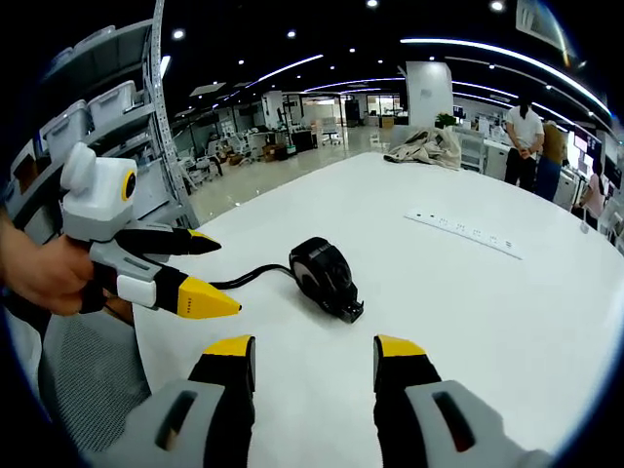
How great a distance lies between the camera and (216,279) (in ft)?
1.13

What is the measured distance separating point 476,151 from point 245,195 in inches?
135.78

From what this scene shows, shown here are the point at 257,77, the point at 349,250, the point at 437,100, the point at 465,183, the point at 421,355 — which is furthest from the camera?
the point at 257,77

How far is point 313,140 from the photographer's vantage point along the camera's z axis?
5.01m

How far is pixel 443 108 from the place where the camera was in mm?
3656

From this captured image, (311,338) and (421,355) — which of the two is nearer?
(421,355)

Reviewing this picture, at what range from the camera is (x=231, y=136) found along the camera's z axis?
472.9cm

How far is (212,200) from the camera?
3016 mm

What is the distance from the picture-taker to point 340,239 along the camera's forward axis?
0.40m

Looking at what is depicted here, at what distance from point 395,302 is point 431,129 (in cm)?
113.2

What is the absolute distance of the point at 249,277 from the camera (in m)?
0.34

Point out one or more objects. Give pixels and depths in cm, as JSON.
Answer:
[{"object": "tape measure", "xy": [327, 274], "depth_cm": 23.2}]

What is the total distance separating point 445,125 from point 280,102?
4.48 m

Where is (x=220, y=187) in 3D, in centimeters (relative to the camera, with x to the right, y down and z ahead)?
(-177.1, -100.4, 347.7)

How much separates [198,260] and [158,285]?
12.93 inches

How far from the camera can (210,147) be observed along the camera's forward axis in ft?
13.14

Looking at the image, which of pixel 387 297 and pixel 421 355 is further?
pixel 387 297

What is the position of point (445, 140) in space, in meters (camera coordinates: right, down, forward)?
(0.688, -0.535, 0.845)
